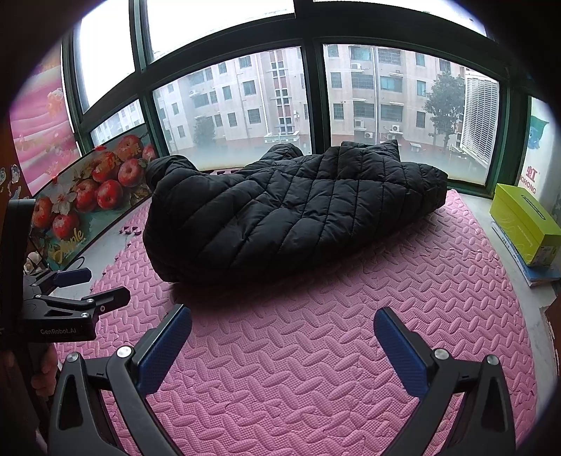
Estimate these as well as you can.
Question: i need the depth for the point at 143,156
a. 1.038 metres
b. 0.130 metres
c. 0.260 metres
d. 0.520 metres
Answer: d.

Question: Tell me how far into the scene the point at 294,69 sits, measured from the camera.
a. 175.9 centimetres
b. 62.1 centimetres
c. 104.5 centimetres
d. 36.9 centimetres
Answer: d.

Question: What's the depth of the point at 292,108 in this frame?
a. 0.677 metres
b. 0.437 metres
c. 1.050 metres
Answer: b.

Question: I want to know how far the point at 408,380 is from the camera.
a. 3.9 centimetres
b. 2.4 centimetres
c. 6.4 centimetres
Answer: c.

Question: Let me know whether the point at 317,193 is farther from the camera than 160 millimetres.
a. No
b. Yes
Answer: b.

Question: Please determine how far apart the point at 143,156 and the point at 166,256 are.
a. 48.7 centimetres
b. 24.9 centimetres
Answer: a.

